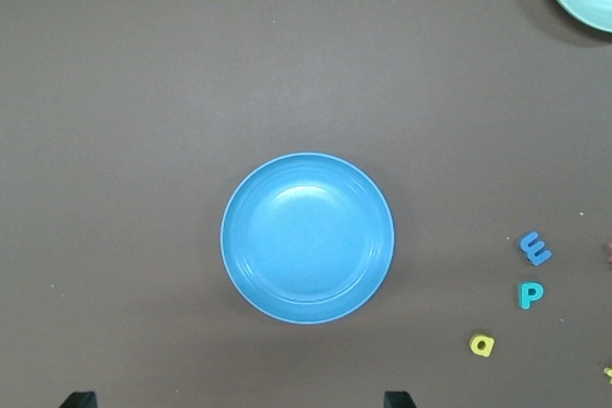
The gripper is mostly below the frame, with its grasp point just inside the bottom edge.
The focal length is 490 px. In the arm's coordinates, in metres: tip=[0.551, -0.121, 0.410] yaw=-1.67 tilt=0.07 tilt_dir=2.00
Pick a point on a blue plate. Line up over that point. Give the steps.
Blue plate: at (307, 223)
Going straight down, the gripper lands at: (285, 229)
Gap right in the image ≈ 0.025 m
Gap up in the image ≈ 0.008 m
Image right, in the arm's axes = (cos(yaw), sin(yaw)) = (cos(-1.67), sin(-1.67)) = (-0.099, -0.995)
Image up, in the arm's axes = (-sin(yaw), cos(yaw)) = (0.995, -0.099)
Move = gap right × image right + gap up × image up = 0.025 × (-0.099, -0.995) + 0.008 × (0.995, -0.099) = (0.005, -0.026) m
New position = tip + move = (0.551, -0.121) + (0.005, -0.026) = (0.556, -0.147) m
Distance to move = √(0.005² + (-0.026)²) = 0.026 m
Lined up to begin with (within 0.02 m)? 0.026 ≥ 0.02, so no
